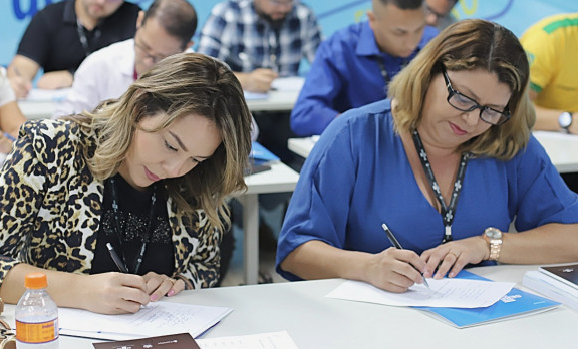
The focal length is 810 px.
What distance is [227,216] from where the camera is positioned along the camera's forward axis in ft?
7.00

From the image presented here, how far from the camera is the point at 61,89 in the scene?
461 cm

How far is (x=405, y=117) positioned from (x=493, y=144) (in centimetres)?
27

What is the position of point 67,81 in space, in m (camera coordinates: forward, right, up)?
(4.67, -1.29, 0.54)

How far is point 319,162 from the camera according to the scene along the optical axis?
2.20 m

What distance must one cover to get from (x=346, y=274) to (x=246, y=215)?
3.81 ft

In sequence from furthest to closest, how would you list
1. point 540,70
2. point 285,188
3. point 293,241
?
point 540,70, point 285,188, point 293,241

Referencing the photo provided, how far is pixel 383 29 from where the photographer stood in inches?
151

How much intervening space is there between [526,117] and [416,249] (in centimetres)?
50

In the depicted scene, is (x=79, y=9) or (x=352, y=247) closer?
(x=352, y=247)

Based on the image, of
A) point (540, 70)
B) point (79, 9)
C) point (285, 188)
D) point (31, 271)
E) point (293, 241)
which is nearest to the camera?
point (31, 271)

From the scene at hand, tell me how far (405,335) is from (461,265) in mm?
440

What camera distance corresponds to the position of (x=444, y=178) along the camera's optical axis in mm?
2301

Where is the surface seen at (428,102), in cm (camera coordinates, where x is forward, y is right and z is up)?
(223, 38, 20)

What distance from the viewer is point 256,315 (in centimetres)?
178

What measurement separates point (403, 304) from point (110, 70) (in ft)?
7.44

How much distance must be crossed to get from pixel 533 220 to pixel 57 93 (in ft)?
9.67

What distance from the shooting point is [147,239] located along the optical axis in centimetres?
202

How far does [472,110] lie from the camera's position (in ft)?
7.06

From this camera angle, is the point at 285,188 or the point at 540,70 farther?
the point at 540,70

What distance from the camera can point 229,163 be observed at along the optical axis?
1956 mm

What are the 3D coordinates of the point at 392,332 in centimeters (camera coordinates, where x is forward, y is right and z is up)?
(172, 22, -33)

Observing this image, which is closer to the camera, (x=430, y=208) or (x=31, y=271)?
(x=31, y=271)
